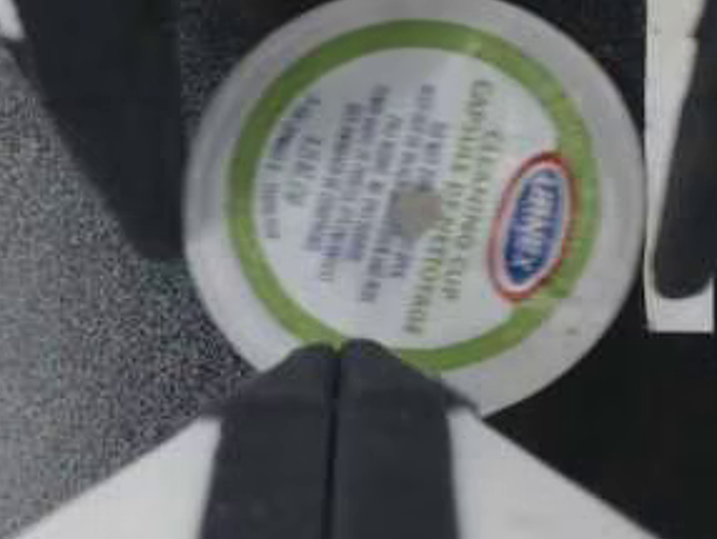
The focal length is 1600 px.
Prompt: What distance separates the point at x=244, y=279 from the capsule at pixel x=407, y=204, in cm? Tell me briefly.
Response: Estimated: 2.0 centimetres.

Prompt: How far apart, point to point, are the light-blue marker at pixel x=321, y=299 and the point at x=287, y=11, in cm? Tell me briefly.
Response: I don't see a light-blue marker.

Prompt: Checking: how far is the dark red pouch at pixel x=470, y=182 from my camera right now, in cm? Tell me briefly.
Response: This photo doesn't show any dark red pouch.

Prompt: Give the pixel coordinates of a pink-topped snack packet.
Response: I can't answer that: there isn't a pink-topped snack packet in the photo.

